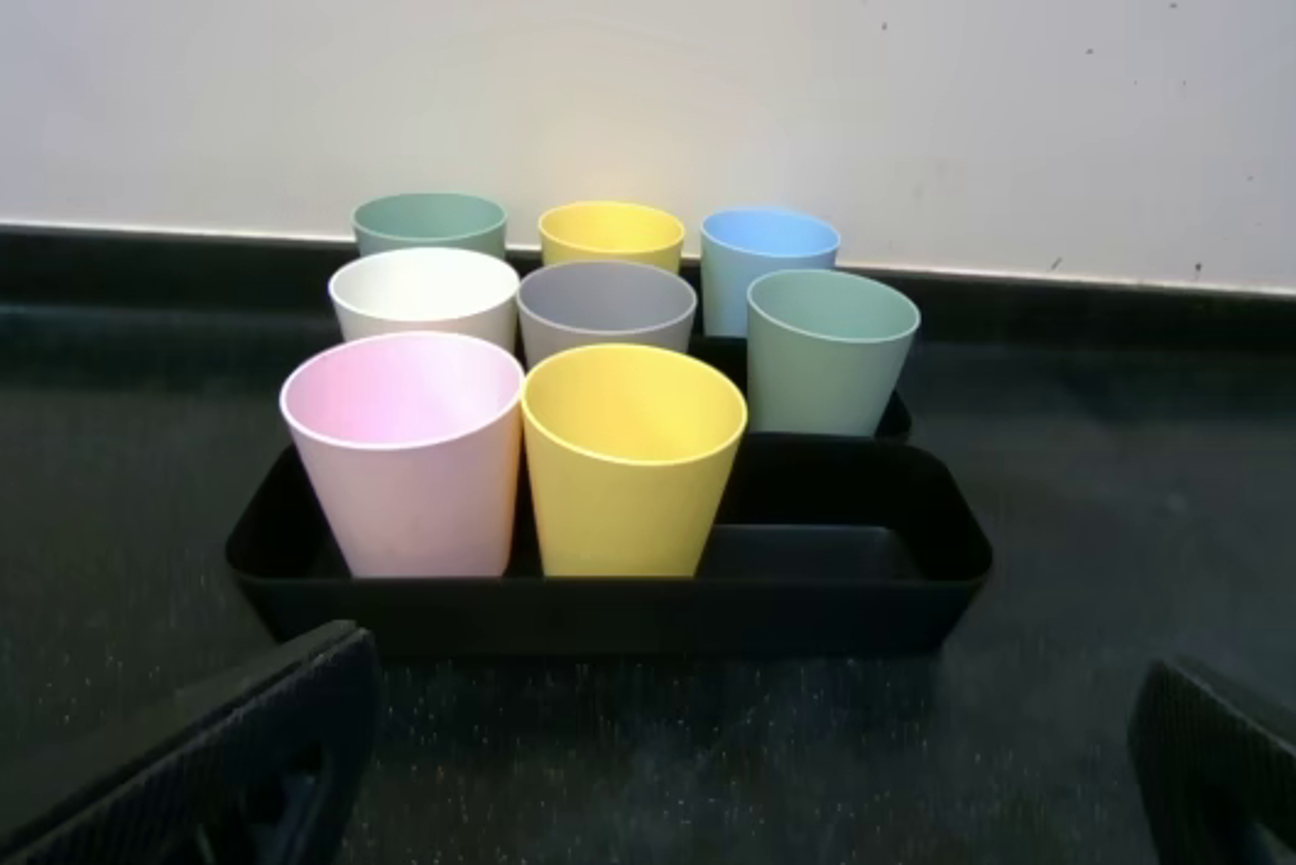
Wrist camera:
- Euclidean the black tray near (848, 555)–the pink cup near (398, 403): 0.20 metres.
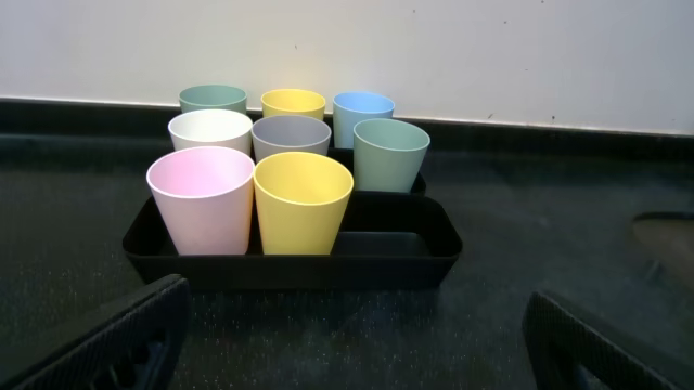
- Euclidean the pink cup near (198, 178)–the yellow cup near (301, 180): 0.09 metres.
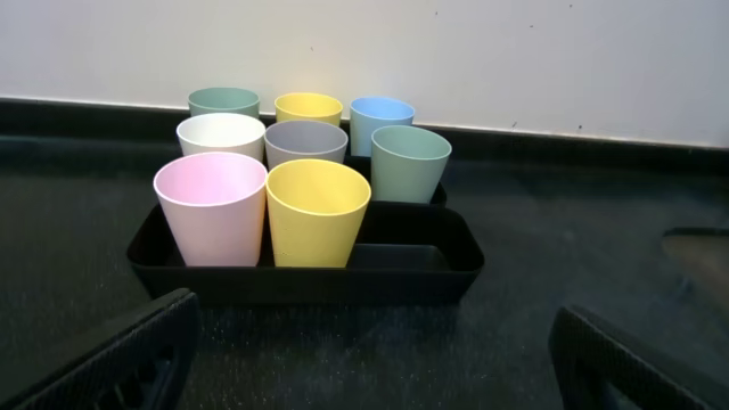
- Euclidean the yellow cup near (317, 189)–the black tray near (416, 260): 0.12 metres.
